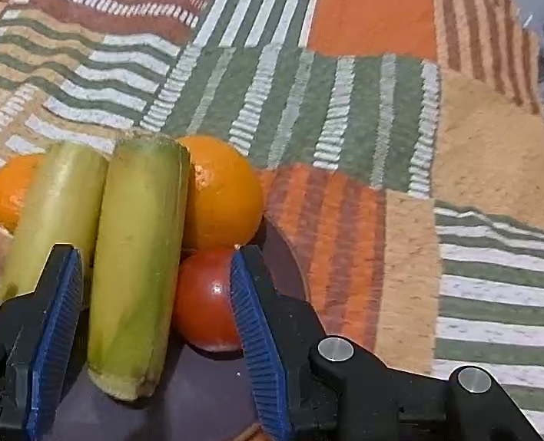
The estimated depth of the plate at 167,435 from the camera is 0.186m.
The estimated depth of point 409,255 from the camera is 0.270m.
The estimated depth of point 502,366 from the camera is 0.224m.
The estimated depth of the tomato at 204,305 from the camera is 0.202m.
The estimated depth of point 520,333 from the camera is 0.236m.
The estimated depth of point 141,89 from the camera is 0.351m.
